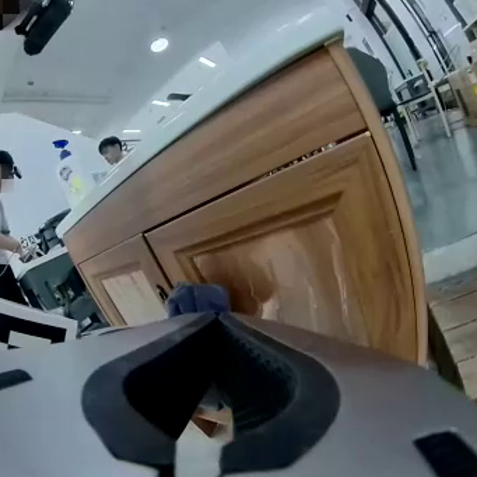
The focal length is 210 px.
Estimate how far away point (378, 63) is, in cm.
86.6
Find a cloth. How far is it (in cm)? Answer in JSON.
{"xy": [189, 298], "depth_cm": 21.4}
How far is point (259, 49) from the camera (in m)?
0.14
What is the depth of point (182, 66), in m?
5.51
